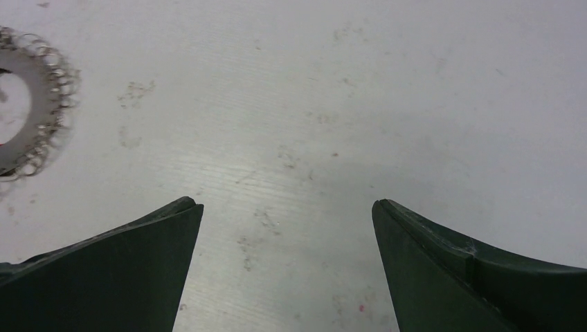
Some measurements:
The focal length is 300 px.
The point at <173, 68> — depth? approx. 0.298 m
The point at <182, 310> — depth? approx. 0.250 m
The point at <181, 158> — depth? approx. 0.278 m
The point at <134, 234> — depth? approx. 0.093 m
